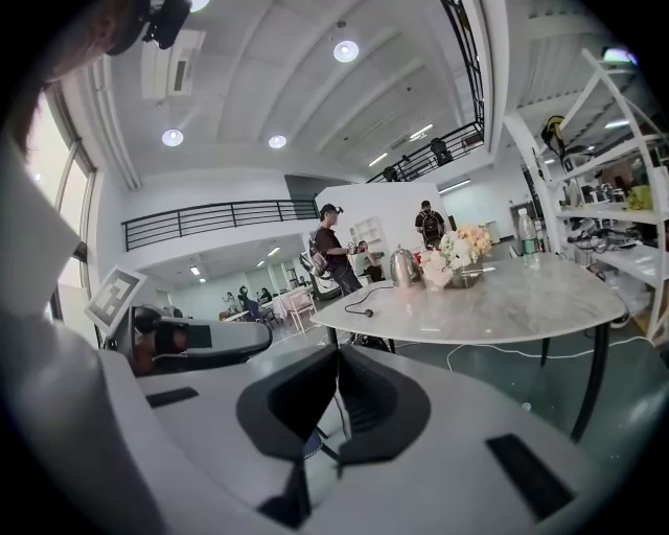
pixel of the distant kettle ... (404,265)
